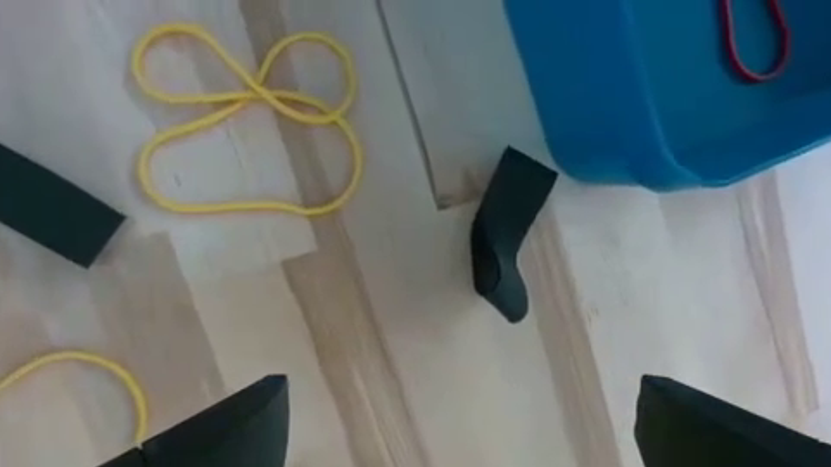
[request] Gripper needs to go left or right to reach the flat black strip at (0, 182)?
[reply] Left.
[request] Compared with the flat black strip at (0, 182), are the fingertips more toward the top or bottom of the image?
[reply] Bottom.
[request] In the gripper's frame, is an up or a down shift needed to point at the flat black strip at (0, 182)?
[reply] Up.
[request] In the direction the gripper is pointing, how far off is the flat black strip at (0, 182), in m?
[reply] 0.061 m.
